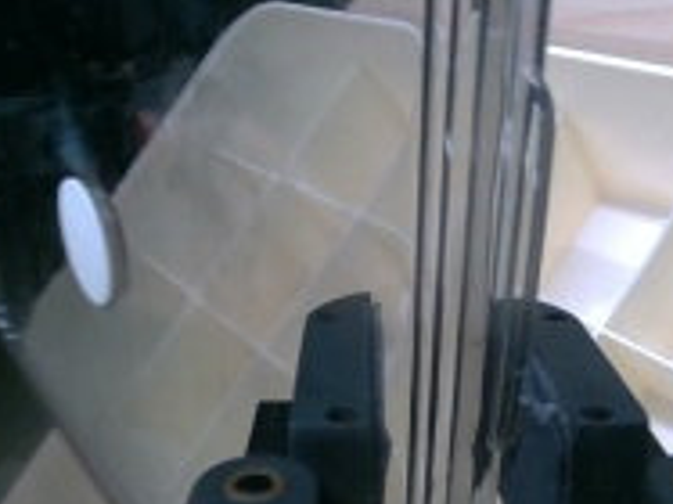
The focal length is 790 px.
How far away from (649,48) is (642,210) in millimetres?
79

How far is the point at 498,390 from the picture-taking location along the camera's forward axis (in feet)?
0.284

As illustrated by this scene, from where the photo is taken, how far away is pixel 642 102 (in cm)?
22.9

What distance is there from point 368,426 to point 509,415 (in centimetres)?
2.1

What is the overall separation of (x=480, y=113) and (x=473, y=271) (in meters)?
0.016

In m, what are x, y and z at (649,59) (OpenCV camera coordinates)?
(0.126, -0.077, 0.314)

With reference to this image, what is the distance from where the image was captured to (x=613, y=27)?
1.097ft

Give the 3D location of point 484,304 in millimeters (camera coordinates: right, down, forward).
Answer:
(16, 6, 83)

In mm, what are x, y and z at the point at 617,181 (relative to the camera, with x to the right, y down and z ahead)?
(101, -25, 280)

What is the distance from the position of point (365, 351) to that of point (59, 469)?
1.257ft

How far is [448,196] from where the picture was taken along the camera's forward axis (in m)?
0.079

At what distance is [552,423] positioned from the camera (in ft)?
0.252

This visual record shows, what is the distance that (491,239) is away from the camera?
8.1 centimetres

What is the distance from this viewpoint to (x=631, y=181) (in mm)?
273

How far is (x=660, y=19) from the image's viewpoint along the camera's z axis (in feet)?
1.050

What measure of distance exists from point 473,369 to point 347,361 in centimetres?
1.4

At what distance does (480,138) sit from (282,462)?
0.036 m

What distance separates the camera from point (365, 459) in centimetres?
7.4
